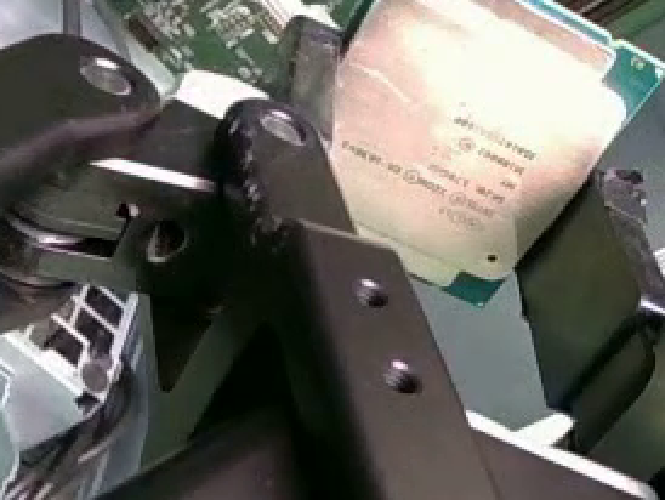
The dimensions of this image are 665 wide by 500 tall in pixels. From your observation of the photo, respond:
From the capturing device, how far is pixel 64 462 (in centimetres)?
32.9

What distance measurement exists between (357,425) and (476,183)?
0.081 m

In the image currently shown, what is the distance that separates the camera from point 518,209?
0.150 metres

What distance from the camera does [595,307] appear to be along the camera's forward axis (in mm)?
135

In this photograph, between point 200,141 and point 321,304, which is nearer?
point 321,304

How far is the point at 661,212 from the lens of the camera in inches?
9.85

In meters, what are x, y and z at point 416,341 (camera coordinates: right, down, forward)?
(0.007, 0.008, 0.085)

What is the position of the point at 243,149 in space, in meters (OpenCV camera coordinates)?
(-0.010, -0.011, 0.107)

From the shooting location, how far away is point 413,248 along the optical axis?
15.6cm

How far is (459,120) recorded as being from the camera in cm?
14.1

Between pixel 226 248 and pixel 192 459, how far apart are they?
0.123 feet

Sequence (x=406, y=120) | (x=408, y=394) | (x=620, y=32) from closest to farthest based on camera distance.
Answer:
(x=408, y=394), (x=406, y=120), (x=620, y=32)

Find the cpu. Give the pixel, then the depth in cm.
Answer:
(489,129), 14.2 cm

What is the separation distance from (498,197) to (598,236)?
17 millimetres

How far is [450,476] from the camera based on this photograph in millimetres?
72

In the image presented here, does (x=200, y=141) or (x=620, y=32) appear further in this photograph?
(x=620, y=32)

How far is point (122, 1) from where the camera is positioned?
0.317 meters
